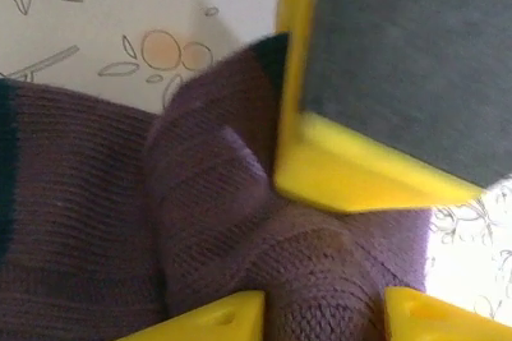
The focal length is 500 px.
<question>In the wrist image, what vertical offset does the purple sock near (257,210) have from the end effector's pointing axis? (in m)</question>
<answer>up 0.019 meters</answer>
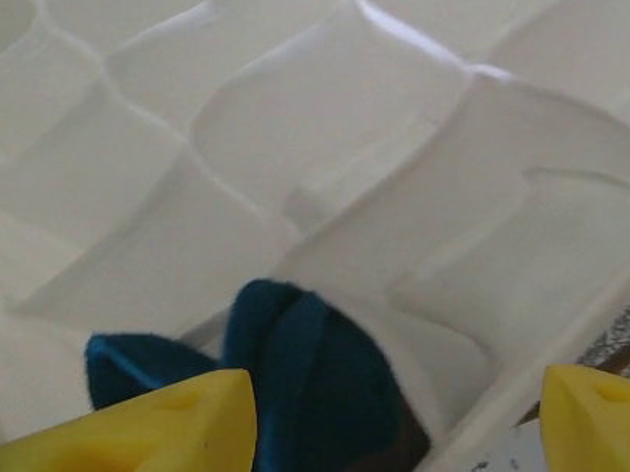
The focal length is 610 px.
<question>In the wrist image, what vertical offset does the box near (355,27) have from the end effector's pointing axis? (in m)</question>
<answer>up 0.028 meters</answer>
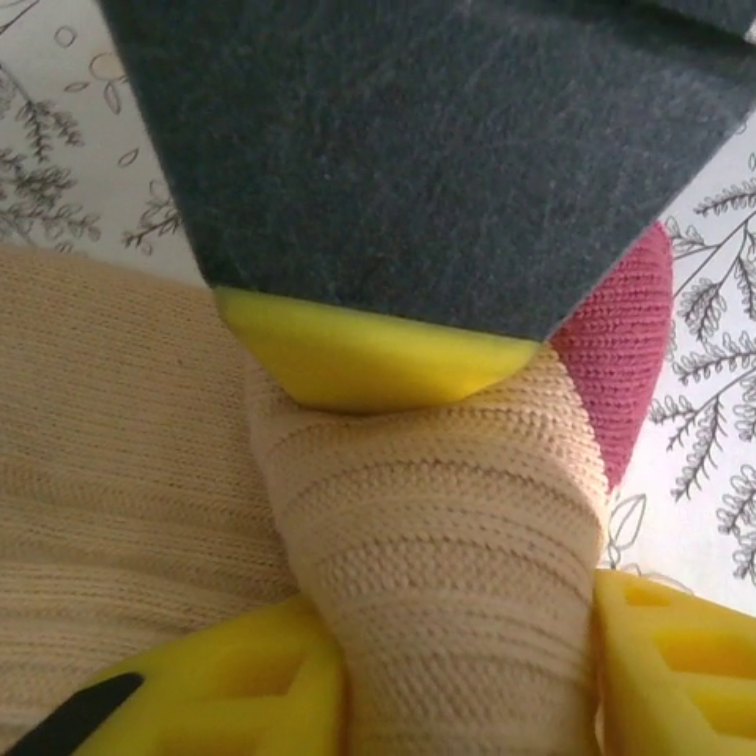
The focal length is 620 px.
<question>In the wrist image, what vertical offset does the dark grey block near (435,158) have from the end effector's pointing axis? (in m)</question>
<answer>up 0.066 meters</answer>
